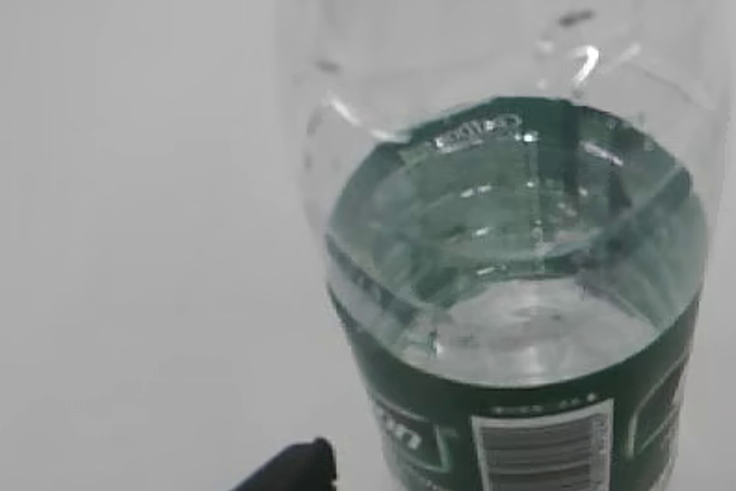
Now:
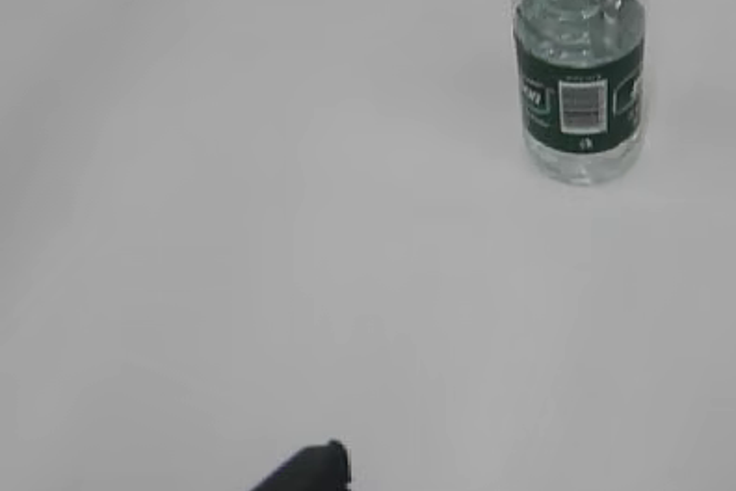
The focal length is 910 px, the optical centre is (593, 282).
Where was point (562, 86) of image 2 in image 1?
[481, 425]
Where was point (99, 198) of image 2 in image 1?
out of view
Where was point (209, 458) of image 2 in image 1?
out of view
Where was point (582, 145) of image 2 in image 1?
out of view
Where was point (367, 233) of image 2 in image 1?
out of view
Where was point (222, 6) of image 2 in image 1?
out of view
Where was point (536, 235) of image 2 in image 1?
out of view
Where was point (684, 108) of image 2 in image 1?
out of view
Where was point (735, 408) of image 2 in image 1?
out of view
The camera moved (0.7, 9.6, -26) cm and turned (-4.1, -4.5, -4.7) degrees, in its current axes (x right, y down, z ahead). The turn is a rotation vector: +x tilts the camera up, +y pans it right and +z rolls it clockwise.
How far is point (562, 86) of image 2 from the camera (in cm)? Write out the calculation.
Match in image 1: (481, 425)
Lens distortion: small
With the camera's turn undone = (481, 425) rotated by (4.1, 4.5, 4.7) degrees = (545, 352)
Parallax in y = 352 - 86 = 266 px
Pixels from centre = 352 - 282 = 70 px
Depth = (focal length × move down - pixels from centre × move ahead) / parallax = (910 × 9.6 - 70 × (-26)) / 266 = (8736 - (-1820)) / 266 = 10556 / 266 = 39.7 cm
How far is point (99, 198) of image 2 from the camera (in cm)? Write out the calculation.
Match in image 1: out of view, so can't triangulate
Depth ≈ 44.9 cm
